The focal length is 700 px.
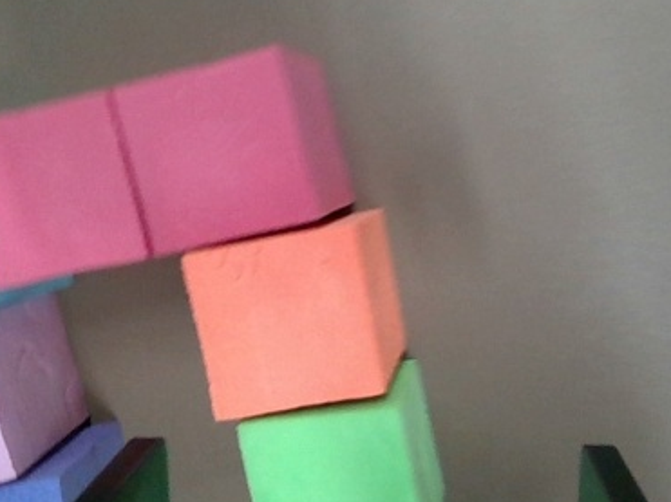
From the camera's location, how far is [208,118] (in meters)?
0.24

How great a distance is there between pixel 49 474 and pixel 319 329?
11.8 cm

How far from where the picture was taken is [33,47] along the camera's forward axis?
1.015 feet

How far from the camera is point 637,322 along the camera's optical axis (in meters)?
0.27

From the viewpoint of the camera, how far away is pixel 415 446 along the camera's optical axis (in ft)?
0.82

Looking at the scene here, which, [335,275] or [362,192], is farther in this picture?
[362,192]

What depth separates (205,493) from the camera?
322 millimetres

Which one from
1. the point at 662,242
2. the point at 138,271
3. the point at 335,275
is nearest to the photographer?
the point at 335,275

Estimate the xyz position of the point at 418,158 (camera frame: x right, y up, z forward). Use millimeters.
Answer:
(34, 38, 282)

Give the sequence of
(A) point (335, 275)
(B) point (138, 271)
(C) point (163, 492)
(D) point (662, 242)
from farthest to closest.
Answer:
(B) point (138, 271) > (D) point (662, 242) > (A) point (335, 275) > (C) point (163, 492)

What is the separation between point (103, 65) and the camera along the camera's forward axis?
30.4cm

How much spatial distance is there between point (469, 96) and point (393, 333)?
0.10 metres

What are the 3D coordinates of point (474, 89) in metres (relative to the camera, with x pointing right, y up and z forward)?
(0.056, 0.065, 0.273)

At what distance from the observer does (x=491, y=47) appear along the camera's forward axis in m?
0.27

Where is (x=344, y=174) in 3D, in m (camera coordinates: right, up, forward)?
(0.004, 0.031, 0.285)

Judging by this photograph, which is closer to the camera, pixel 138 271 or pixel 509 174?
pixel 509 174

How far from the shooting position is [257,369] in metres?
0.24

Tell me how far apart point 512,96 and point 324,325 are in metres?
0.12

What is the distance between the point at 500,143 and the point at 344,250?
0.280ft

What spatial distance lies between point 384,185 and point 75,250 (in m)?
0.12

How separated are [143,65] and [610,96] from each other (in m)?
0.19

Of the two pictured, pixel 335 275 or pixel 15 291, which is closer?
pixel 335 275

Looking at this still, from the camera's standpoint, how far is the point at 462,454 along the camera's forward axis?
29.5 cm
